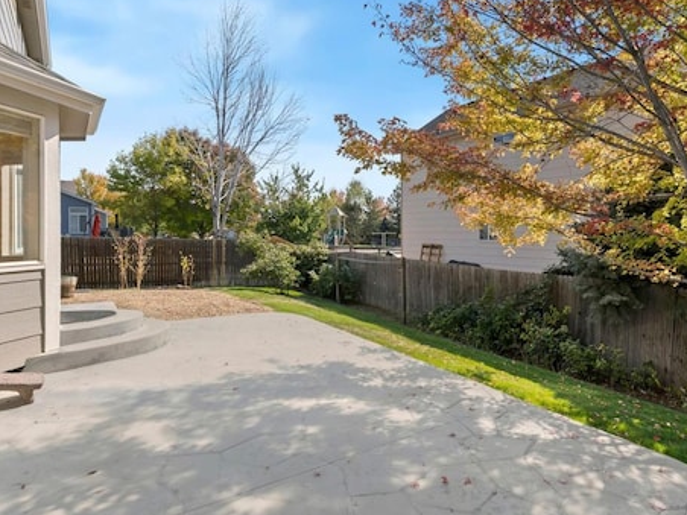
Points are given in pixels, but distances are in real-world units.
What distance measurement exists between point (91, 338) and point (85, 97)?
290cm

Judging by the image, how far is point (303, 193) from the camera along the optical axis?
2239cm

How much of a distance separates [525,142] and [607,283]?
306 cm

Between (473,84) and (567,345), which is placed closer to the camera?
(473,84)

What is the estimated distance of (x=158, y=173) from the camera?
91.1 ft

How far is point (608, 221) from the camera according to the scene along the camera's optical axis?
530 cm

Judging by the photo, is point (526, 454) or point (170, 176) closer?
point (526, 454)

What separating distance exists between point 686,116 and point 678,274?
8.72 ft

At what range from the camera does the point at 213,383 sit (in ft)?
16.6

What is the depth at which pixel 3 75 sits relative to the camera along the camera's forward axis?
15.6 feet

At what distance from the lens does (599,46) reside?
14.2ft

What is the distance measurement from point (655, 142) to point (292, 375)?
5.10 m

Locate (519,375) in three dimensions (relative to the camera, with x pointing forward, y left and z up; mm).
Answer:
(6163, -2380, -1599)

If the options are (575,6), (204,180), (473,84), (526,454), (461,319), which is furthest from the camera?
(204,180)

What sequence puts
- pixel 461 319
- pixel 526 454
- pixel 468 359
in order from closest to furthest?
pixel 526 454 → pixel 468 359 → pixel 461 319

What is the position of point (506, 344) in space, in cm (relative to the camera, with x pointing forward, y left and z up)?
(882, -317, -167)

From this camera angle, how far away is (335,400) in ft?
14.8

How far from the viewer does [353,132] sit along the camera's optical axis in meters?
5.97

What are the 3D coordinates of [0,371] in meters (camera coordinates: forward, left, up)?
(5.00, 3.36, -1.12)

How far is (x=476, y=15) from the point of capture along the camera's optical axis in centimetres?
492

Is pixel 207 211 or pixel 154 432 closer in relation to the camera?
pixel 154 432

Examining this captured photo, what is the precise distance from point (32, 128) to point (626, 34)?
6118 millimetres

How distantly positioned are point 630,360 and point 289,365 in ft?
18.0
